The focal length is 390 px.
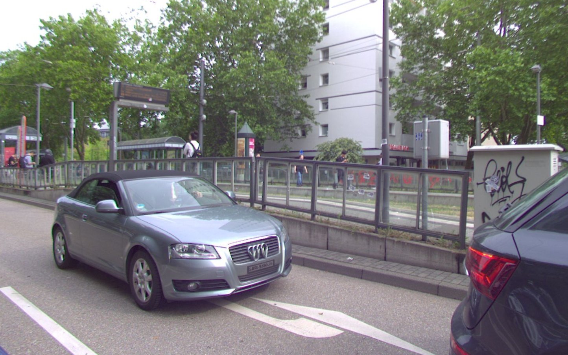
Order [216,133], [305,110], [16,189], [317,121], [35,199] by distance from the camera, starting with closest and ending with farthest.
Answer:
[35,199] < [16,189] < [305,110] < [317,121] < [216,133]

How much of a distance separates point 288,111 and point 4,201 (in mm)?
26645

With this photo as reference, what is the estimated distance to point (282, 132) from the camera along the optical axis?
4780 cm

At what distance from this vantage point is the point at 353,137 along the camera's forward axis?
40.5 meters

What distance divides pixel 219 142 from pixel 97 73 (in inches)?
728

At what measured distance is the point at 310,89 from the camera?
1753 inches

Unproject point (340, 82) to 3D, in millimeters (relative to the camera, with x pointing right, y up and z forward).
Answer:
(6156, 9942, 41463)

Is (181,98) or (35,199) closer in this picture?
(35,199)

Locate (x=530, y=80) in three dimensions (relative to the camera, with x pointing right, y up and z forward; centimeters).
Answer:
(1596, 607, 2415)

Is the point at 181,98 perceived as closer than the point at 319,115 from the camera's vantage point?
Yes

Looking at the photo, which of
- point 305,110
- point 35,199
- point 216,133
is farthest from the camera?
point 216,133

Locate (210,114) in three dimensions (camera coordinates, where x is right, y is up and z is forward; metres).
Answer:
(-7.49, 6.34, 40.78)

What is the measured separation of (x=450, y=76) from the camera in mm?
32042

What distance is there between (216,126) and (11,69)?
29.0 metres

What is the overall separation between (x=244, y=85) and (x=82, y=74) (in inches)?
664

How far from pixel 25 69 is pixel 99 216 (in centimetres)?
5473

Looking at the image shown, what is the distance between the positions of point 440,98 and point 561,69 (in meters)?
9.55

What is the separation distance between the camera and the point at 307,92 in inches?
1764

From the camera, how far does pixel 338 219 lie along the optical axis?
6292 mm

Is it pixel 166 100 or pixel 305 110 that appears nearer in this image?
pixel 166 100

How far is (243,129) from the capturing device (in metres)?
33.2

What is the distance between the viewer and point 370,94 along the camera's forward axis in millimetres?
38899

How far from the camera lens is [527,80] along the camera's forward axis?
2426 cm
